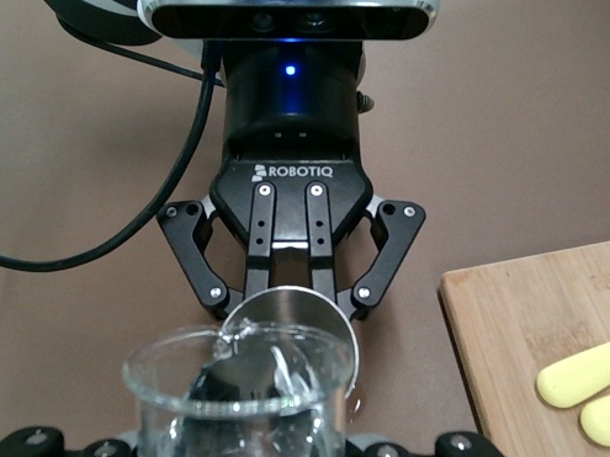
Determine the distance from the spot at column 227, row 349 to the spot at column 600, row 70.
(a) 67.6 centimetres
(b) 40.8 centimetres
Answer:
b
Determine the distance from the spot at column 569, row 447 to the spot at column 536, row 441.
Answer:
1.6 centimetres.
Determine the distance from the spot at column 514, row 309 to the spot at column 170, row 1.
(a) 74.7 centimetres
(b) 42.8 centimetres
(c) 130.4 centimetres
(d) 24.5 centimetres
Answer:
d
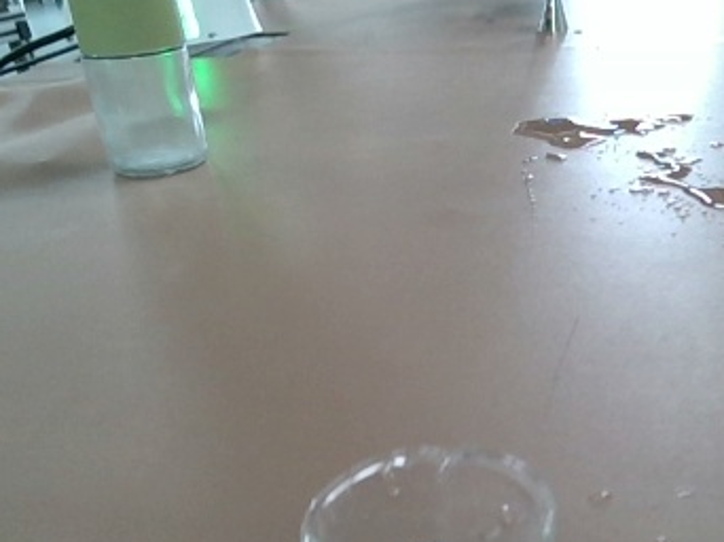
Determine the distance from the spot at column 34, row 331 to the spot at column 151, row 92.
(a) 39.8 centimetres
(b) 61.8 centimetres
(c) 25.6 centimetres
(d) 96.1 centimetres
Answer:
c
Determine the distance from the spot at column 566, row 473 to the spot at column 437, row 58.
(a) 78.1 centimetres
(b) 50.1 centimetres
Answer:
a
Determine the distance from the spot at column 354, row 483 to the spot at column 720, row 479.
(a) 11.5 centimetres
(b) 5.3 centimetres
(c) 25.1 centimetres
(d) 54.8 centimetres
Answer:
a
